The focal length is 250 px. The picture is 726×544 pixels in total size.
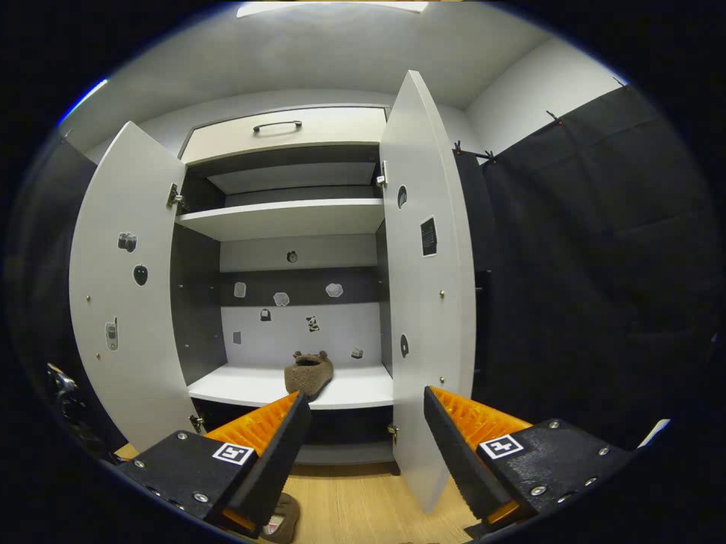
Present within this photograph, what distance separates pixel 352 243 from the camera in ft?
2.503

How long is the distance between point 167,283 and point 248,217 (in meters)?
0.260

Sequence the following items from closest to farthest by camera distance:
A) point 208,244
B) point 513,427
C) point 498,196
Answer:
1. point 513,427
2. point 208,244
3. point 498,196

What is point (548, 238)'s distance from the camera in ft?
2.511

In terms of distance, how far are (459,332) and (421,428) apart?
20.9 centimetres

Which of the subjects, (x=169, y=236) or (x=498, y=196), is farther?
(x=498, y=196)

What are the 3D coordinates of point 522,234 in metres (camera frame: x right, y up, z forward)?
(0.713, 0.194, 0.897)

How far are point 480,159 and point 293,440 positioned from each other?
4.877ft

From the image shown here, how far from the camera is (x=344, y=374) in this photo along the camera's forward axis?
618 millimetres

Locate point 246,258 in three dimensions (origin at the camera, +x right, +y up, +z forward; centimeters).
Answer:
(-37.6, 5.0, 71.4)

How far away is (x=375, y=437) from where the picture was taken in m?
0.503

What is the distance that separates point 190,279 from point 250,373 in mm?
344

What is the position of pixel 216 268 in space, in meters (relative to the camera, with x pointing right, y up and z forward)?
(-0.463, 0.015, 0.666)

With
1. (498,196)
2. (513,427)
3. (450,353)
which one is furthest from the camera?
(498,196)

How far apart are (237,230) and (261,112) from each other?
39.3 centimetres

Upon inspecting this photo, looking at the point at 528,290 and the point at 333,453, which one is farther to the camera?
the point at 528,290

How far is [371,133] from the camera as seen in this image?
1.581 feet

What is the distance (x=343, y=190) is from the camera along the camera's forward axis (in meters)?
0.751

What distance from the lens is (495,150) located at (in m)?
1.513

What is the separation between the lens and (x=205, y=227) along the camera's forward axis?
0.522 meters

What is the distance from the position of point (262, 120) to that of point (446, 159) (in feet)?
1.774

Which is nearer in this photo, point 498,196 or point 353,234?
point 353,234

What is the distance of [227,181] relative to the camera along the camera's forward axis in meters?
0.595
